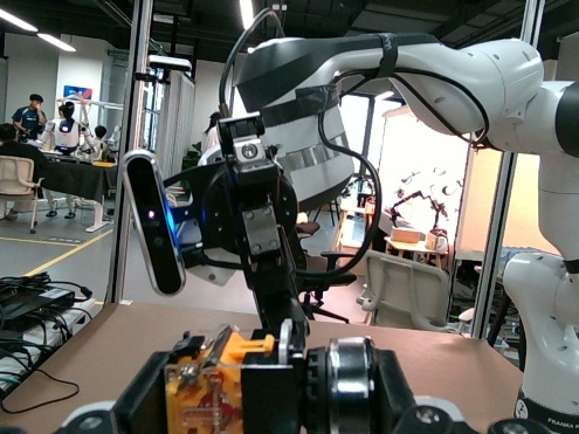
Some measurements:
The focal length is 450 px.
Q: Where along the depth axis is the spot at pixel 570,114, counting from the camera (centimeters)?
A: 54.5 cm
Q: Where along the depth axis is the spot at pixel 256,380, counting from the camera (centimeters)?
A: 13.7 cm
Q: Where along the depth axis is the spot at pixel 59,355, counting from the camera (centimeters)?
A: 107.2 cm
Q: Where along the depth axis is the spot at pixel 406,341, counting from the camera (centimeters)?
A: 140.8 cm
